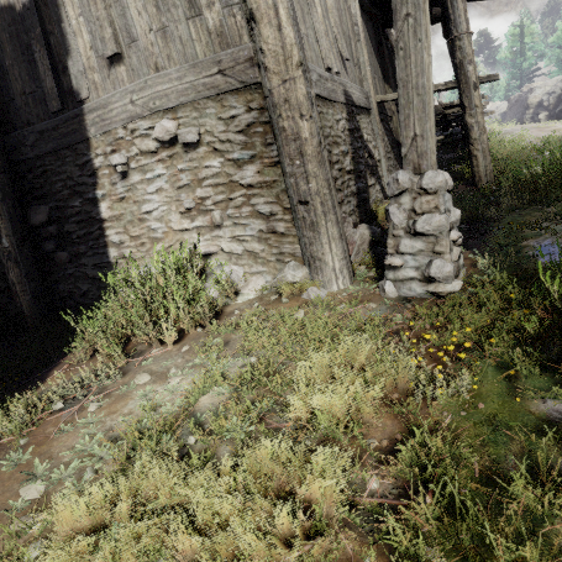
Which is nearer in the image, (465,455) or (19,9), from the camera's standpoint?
(465,455)

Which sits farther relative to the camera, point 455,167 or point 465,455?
point 455,167

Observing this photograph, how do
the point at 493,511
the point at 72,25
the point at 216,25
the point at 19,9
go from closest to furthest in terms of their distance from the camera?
the point at 493,511 < the point at 216,25 < the point at 72,25 < the point at 19,9

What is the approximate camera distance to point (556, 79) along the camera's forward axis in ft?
104

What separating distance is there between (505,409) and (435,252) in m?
1.84

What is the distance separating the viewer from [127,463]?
2.54 metres

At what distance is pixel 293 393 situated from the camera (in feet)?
8.88

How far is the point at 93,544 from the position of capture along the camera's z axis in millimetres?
2205

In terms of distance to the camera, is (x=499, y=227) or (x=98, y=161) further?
(x=98, y=161)

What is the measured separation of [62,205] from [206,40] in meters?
3.33

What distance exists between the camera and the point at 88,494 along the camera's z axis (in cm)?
253

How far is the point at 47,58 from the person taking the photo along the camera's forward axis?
5499 mm

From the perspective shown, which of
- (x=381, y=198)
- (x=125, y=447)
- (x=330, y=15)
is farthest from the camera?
(x=381, y=198)

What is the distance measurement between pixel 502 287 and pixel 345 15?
6.70 metres

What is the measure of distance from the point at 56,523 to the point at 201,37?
15.3 ft

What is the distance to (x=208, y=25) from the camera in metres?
4.46

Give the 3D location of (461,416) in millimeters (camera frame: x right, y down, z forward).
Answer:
(1103, 819, 2343)

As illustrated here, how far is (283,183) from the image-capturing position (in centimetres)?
457

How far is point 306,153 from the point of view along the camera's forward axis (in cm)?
427

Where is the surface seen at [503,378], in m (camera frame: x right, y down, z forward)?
(1.48, 0.64, 2.52)

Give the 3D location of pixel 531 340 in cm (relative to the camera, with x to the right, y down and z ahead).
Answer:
(187, 44, 279)

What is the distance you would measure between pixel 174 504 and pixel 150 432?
707 millimetres

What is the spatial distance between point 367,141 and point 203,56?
4036 millimetres
